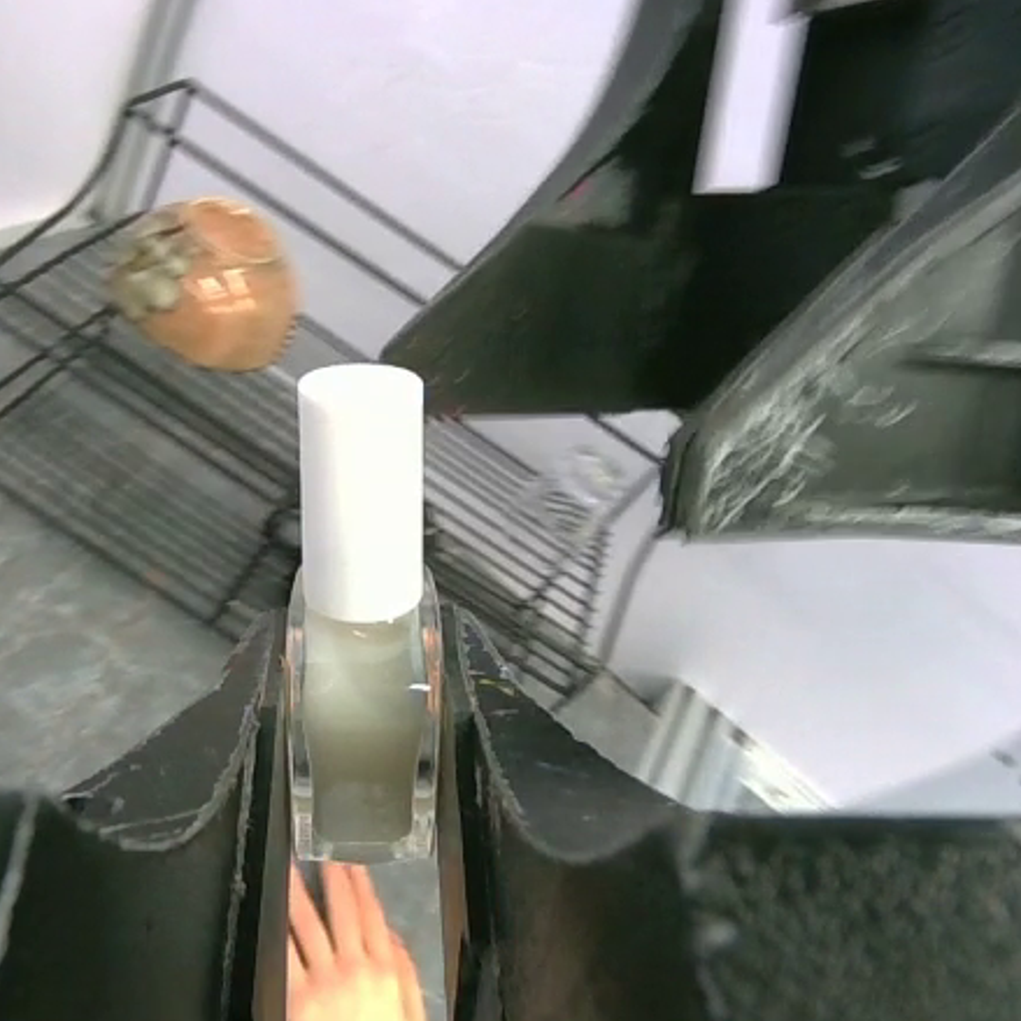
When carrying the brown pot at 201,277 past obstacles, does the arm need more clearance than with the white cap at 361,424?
yes
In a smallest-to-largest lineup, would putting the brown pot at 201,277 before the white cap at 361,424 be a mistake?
yes
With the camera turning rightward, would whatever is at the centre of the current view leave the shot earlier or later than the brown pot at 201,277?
later
